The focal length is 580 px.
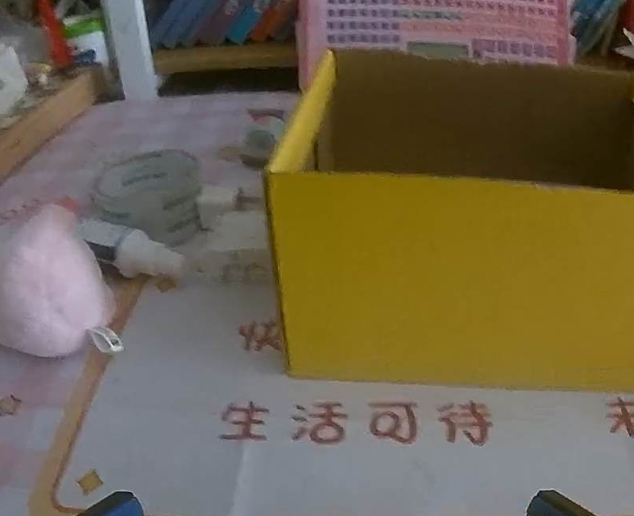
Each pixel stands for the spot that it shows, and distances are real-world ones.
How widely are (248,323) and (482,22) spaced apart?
0.49m

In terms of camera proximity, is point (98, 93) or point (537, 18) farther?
point (98, 93)

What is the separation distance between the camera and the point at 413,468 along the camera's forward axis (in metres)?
0.26

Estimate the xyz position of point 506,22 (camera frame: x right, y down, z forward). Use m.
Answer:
(0.219, -0.286, 0.641)

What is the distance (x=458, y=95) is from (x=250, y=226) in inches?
7.02

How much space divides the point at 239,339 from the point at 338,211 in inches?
4.87

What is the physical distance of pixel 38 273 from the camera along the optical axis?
0.974 feet

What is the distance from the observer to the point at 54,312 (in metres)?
0.30

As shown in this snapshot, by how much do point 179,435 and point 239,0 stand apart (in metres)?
0.63

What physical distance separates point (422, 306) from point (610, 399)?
12.0 centimetres

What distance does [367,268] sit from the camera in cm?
26.5

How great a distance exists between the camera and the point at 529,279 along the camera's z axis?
0.26 meters

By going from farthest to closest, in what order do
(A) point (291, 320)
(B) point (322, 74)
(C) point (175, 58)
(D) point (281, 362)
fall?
(C) point (175, 58), (B) point (322, 74), (D) point (281, 362), (A) point (291, 320)

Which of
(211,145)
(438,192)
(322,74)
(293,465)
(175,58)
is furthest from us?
(175,58)

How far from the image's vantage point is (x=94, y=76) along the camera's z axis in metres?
0.75

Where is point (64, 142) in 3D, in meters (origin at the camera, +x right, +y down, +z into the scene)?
(-0.289, -0.141, 0.637)

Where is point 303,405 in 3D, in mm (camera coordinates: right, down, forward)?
(-7, 75, 295)

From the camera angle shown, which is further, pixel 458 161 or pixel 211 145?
pixel 211 145

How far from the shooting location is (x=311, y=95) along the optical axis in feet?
1.09

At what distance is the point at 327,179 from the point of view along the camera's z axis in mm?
243

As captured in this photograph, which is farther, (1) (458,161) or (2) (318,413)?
(1) (458,161)

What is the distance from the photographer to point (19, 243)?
0.983ft

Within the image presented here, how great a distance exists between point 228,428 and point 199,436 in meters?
0.01
